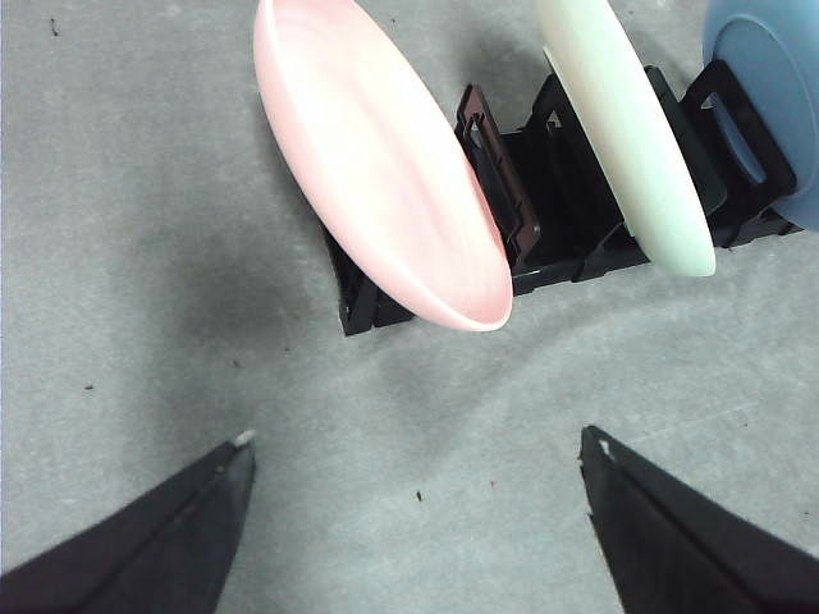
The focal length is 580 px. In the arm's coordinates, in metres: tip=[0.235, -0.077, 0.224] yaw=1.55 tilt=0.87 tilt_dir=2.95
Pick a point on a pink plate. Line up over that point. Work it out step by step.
Pink plate: at (374, 154)
Where the gripper would land: (347, 552)
Error right in the image ≈ -0.004 m
Error up in the image ≈ 0.179 m
Image right, in the arm's axes = (cos(yaw), sin(yaw)) = (cos(1.55), sin(1.55)) = (0.021, 1.000)
Image up, in the arm's axes = (-sin(yaw), cos(yaw)) = (-1.000, 0.021)
Move = error right × image right + error up × image up = -0.004 × (0.021, 1.000) + 0.179 × (-1.000, 0.021) = (-0.179, 0.000) m
Goal = tip + move = (0.235, -0.077) + (-0.179, 0.000) = (0.056, -0.077) m
Distance to move = √((-0.179)² + 0.000²) = 0.179 m
Already lined up (within 0.02 m)? 0.179 ≥ 0.02, so no
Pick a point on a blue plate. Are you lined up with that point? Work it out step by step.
Blue plate: at (765, 39)
Where the gripper would land: (347, 552)
Error right in the image ≈ 0.226 m
Error up in the image ≈ 0.276 m
Image right, in the arm's axes = (cos(yaw), sin(yaw)) = (cos(1.55), sin(1.55)) = (0.021, 1.000)
Image up, in the arm's axes = (-sin(yaw), cos(yaw)) = (-1.000, 0.021)
Move = error right × image right + error up × image up = 0.226 × (0.021, 1.000) + 0.276 × (-1.000, 0.021) = (-0.271, 0.232) m
Goal = tip + move = (0.235, -0.077) + (-0.271, 0.232) = (-0.036, 0.155) m
Distance to move = √((-0.271)² + 0.232²) = 0.357 m
Lined up (within 0.02 m)? 0.357 ≥ 0.02, so no
